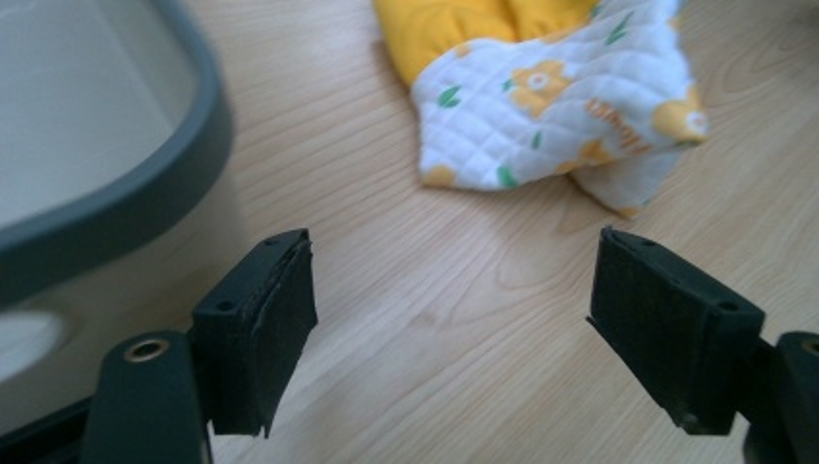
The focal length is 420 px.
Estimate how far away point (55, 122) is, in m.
0.192
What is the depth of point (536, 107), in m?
0.181
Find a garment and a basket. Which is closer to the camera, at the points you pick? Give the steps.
Garment: pixel (549, 99), depth ≈ 17.9 cm
Basket: pixel (118, 184), depth ≈ 7.5 cm
Depths: 7.5 < 17.9
Closer: basket
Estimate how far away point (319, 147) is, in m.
0.202
